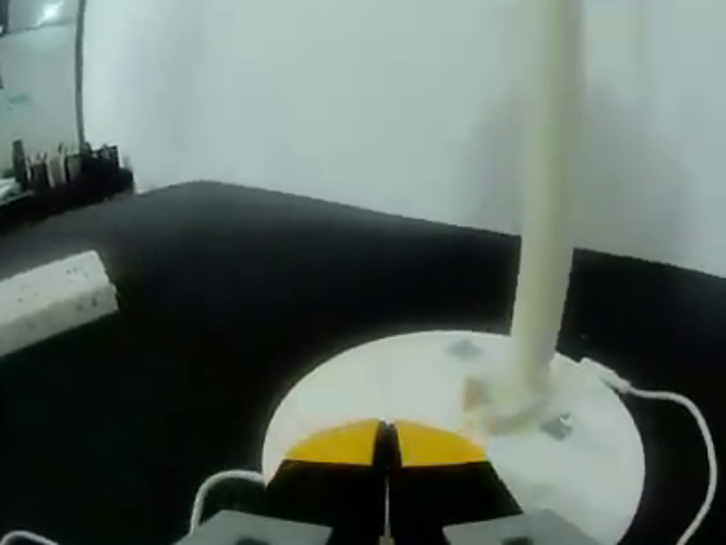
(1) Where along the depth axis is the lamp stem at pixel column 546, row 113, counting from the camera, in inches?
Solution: 3.8 in.
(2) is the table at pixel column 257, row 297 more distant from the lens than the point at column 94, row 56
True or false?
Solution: False.
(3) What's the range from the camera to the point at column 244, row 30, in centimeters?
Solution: 57.8 cm.
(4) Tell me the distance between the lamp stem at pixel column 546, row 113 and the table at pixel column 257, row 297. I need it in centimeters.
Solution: 23.1 cm.
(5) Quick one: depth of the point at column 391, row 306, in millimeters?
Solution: 261 mm.
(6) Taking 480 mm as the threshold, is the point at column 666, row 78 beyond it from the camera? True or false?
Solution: False.
